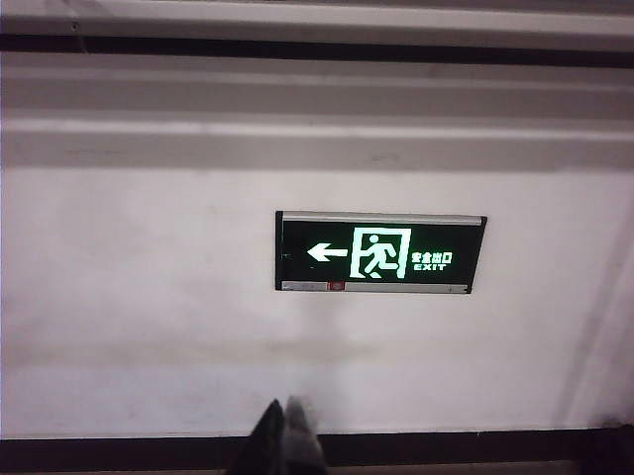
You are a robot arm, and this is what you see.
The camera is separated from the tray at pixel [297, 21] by 14.2 inches.
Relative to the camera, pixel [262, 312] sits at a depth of 23.5 inches.
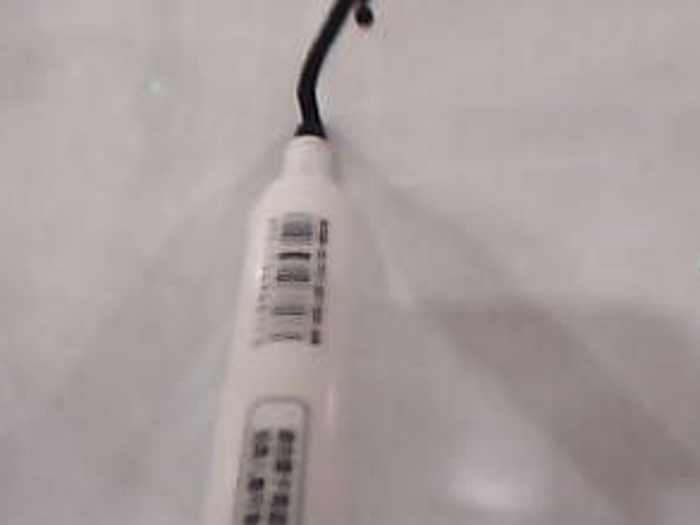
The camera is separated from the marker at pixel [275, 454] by 4.5 inches.
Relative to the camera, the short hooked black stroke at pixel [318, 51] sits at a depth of 6.3 inches.
